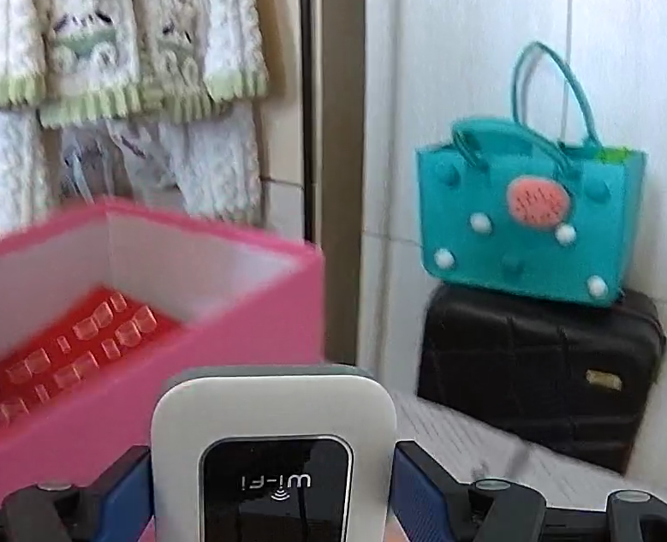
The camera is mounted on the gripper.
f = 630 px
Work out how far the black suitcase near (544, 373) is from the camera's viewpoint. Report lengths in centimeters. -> About 84.3 centimeters.
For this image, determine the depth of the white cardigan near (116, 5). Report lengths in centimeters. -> About 98.1 centimeters.
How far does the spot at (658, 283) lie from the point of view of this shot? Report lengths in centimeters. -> About 93.9 centimeters.
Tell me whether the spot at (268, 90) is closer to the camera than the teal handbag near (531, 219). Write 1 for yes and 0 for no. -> 0
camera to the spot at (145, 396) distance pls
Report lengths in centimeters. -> About 26.1 centimeters.
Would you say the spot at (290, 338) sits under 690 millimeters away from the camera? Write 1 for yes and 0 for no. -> 1
